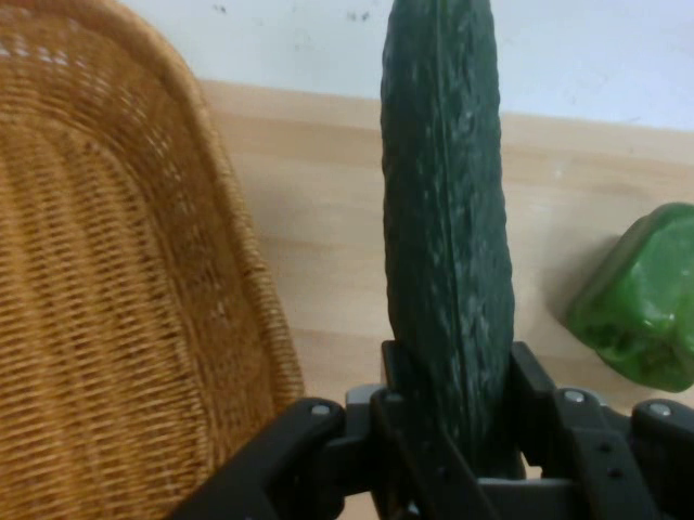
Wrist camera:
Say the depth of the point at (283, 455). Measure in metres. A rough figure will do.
The depth is 0.12 metres.

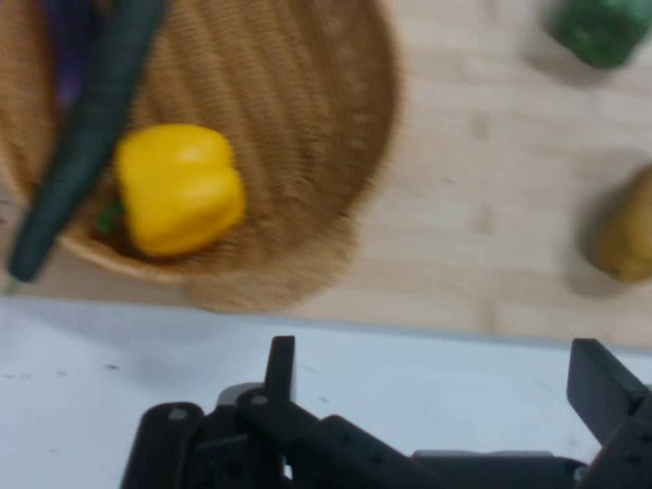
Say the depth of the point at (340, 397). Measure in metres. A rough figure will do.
The depth is 0.41 metres.

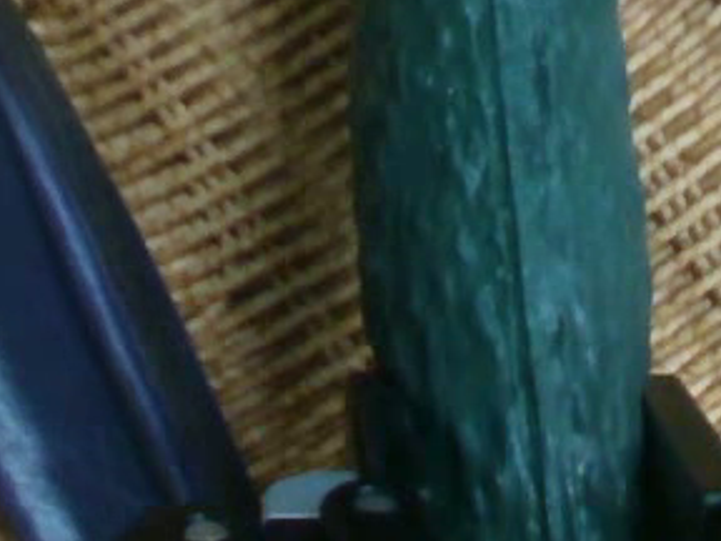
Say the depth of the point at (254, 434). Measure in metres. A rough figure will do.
The depth is 0.25 metres.

